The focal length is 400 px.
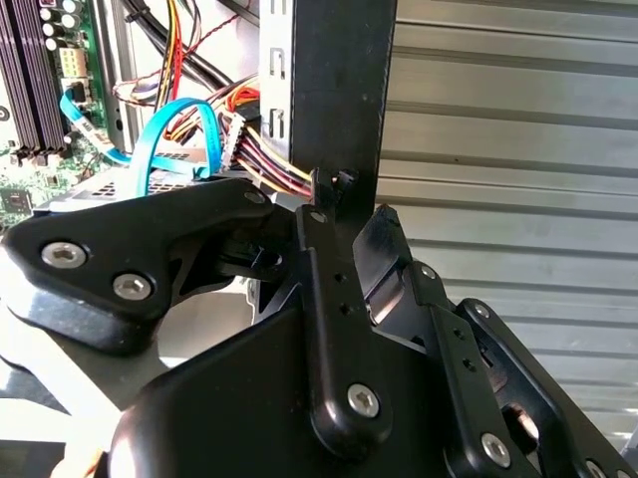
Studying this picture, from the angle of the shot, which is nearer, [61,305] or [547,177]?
[61,305]

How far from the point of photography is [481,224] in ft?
1.22

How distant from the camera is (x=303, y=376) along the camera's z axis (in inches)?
2.81

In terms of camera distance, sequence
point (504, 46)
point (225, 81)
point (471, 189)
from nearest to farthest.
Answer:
point (225, 81) < point (504, 46) < point (471, 189)

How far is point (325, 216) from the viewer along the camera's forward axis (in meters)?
0.12

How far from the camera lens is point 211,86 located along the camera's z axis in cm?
25.4

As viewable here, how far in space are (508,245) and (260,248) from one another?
1.093ft

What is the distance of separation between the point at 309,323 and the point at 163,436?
3.5 cm

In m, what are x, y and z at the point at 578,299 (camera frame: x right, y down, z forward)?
(0.273, 0.065, 0.408)

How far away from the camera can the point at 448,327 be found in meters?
0.10

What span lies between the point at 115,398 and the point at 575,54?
38.5 centimetres

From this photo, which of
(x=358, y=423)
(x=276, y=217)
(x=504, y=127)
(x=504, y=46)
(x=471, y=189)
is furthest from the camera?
(x=471, y=189)

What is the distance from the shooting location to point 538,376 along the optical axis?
0.327 feet

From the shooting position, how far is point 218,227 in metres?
0.10

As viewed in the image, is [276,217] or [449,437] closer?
[449,437]

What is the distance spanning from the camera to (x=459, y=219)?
370 millimetres

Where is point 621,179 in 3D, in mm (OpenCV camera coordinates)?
(275, -52, 353)

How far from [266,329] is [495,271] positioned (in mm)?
368

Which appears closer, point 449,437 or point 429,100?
point 449,437

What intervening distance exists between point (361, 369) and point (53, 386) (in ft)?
0.17

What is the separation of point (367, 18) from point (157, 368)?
0.13 m

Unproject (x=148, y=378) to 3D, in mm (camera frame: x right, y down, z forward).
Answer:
(-29, 24, 66)

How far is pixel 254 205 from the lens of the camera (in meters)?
0.11
